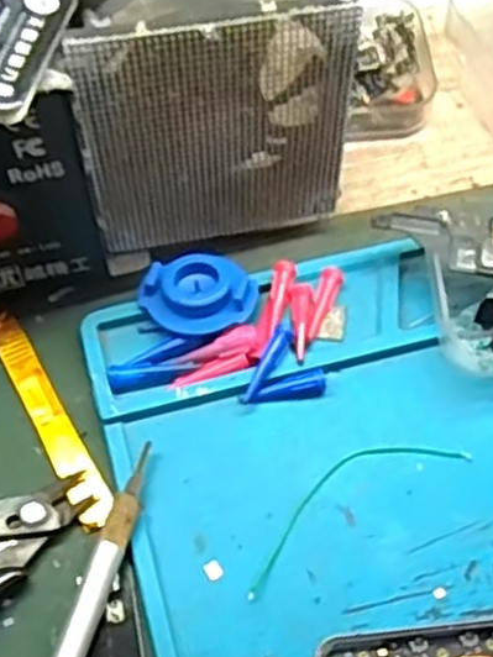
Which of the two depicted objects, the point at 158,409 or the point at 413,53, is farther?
the point at 413,53

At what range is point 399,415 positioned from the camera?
27.2cm

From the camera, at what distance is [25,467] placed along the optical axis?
26.4cm

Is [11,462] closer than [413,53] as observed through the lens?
Yes

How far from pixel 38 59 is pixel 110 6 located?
32 millimetres

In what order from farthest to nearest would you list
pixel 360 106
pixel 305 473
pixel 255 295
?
pixel 360 106, pixel 255 295, pixel 305 473

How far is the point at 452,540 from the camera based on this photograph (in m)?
0.247

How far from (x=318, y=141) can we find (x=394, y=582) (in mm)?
137

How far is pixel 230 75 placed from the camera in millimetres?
251

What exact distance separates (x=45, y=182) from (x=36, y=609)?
0.121 meters

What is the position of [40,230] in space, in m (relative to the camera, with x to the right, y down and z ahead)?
(-0.061, -0.029, 0.268)

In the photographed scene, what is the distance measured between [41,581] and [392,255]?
0.155 meters

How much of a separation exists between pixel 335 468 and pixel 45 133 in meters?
0.124

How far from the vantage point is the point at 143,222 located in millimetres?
290

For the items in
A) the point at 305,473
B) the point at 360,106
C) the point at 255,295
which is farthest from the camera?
the point at 360,106

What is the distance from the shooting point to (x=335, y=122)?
0.904 ft

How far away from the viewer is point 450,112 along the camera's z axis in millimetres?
350

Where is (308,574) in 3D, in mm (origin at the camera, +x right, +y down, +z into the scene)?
(18, 70, 242)

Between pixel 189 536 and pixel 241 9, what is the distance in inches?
5.67

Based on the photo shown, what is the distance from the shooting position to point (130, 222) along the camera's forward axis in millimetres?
288

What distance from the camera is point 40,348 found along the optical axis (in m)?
0.288

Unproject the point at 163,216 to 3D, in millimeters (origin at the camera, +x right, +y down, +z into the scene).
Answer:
(-27, -35, 290)

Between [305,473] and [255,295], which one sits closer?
[305,473]
